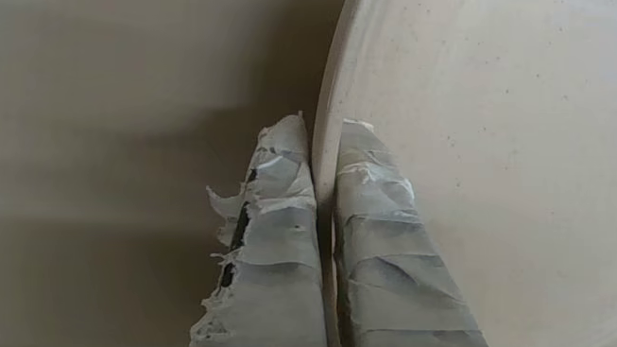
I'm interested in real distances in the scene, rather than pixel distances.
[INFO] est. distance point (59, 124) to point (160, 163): 0.03 meters
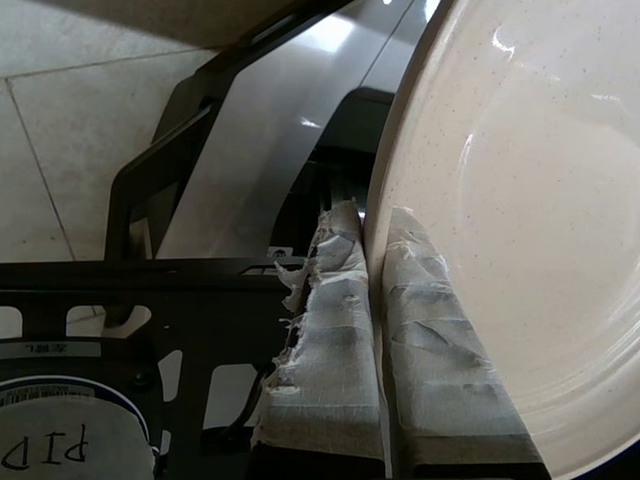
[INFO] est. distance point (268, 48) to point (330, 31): 0.05 meters
